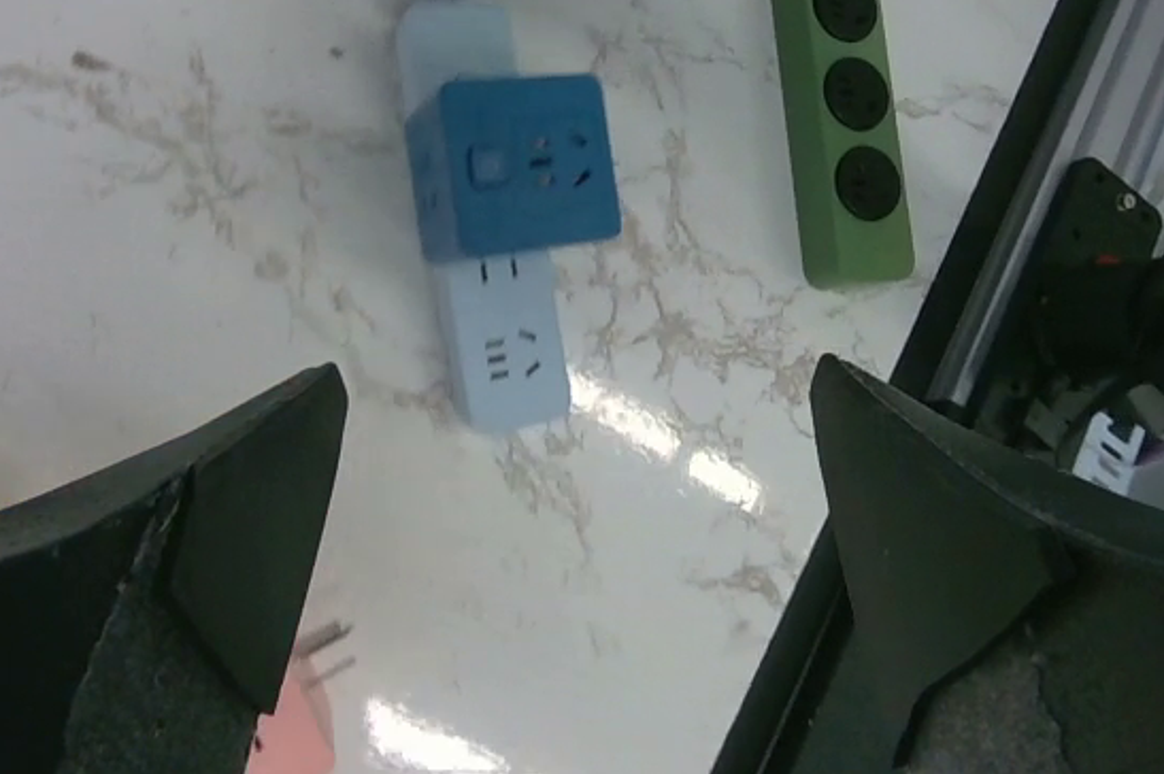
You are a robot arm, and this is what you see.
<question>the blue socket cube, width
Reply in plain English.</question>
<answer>About 70 mm across.</answer>
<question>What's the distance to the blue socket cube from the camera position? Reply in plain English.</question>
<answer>About 277 mm.</answer>
